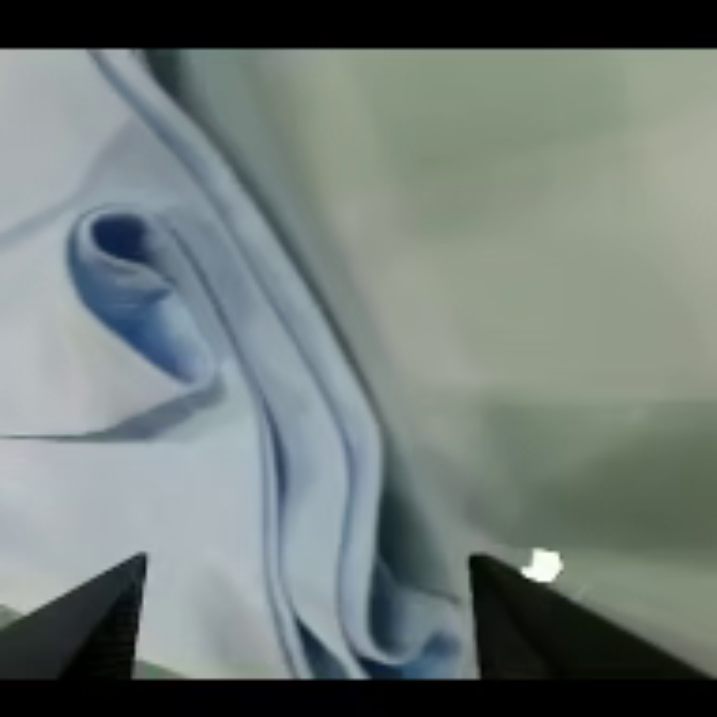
The point at (512, 377) has a depth from the camera of 15.9 cm.
Measured from the camera, the point at (110, 636) is 16.1 cm away.
Comparing the point at (598, 148) and the point at (673, 557), the more distant object is the point at (673, 557).
The point at (516, 422) sits 16.3 cm from the camera.
The real-world distance between the point at (512, 377) and the point at (673, 557) is approximately 4.3 cm.
distance from the point at (392, 76) to the point at (703, 189) is roughly 5.1 cm
